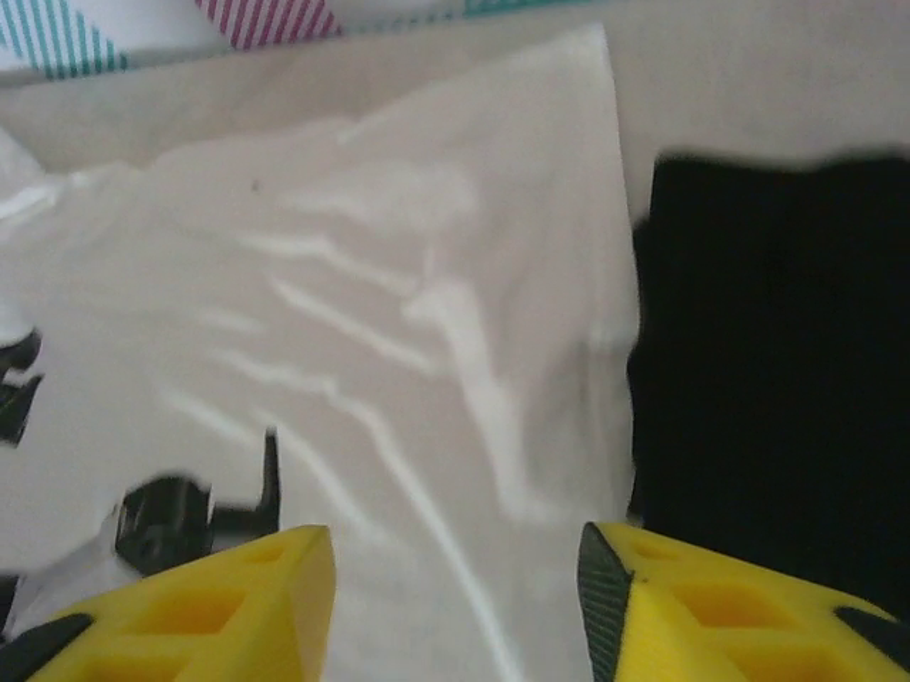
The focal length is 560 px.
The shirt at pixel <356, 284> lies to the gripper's left.
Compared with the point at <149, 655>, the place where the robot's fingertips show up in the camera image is higher.
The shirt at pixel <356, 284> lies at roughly 0.32 metres from the camera.
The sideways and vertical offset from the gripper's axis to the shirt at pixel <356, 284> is 0.05 metres left and 0.04 metres down.
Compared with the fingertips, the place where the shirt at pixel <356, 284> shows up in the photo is higher.
